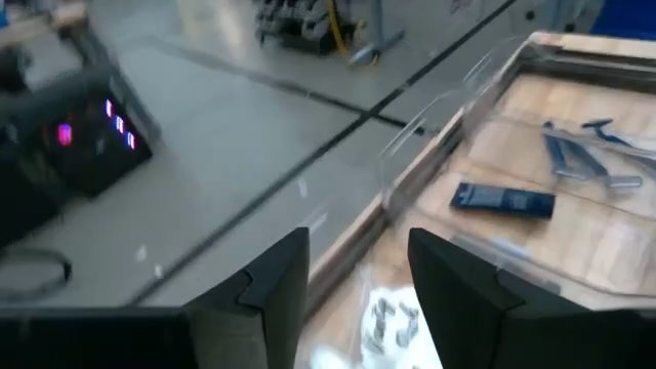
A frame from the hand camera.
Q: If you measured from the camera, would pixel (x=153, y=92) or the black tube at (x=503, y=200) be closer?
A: That's the black tube at (x=503, y=200).
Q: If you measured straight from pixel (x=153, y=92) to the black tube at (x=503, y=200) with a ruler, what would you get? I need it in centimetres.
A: It's about 321 centimetres.
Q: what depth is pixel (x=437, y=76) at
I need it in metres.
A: 2.30 metres from the camera.
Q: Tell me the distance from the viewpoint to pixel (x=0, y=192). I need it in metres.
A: The camera is 1.65 metres from pixel (x=0, y=192).
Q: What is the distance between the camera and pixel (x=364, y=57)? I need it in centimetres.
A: 267 centimetres, roughly.
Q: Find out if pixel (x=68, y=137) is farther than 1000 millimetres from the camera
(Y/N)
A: Y.
